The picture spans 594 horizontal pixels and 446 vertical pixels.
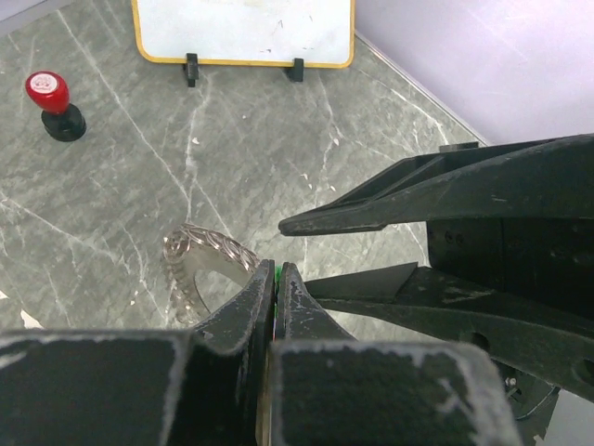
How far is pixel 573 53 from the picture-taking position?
0.495 m

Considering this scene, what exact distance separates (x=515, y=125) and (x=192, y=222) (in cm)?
55.1

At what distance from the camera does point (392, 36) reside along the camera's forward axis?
0.629 m

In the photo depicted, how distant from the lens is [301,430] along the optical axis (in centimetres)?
2.9

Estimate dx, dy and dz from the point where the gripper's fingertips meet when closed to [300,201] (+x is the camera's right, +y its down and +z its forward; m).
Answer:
(0.004, -0.050, 0.322)

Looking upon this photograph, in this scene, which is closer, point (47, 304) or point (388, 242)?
point (47, 304)

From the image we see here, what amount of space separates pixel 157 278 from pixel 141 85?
0.254 m

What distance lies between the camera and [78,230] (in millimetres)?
385

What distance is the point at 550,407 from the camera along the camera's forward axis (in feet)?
1.525

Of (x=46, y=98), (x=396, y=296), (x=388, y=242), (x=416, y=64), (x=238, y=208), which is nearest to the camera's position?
(x=396, y=296)

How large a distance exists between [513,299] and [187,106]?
17.49 inches

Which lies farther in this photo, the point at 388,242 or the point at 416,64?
the point at 416,64

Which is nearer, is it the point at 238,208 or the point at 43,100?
the point at 43,100

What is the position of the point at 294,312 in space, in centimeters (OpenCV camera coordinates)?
(0.0, 2.2, 9.0)

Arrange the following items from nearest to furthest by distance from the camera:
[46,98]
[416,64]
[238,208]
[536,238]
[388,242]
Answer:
[536,238]
[46,98]
[238,208]
[388,242]
[416,64]

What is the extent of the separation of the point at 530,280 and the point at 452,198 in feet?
0.155

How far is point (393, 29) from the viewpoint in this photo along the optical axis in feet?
2.027

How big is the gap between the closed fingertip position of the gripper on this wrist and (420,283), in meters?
0.056

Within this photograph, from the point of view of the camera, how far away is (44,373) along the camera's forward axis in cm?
3.2

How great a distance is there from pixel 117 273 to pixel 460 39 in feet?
1.948

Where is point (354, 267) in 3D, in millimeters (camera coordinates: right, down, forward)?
(73, 53, 460)

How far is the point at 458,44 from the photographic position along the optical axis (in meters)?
0.575

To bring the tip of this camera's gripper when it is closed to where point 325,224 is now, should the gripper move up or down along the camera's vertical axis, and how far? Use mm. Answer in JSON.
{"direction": "up", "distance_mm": 19}

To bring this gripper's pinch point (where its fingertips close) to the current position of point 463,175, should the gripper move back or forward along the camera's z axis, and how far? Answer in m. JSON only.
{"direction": "back", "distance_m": 0.029}

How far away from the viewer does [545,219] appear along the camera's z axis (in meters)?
0.126

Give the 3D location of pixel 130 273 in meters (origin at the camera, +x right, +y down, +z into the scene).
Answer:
(-0.176, 0.051, 0.385)
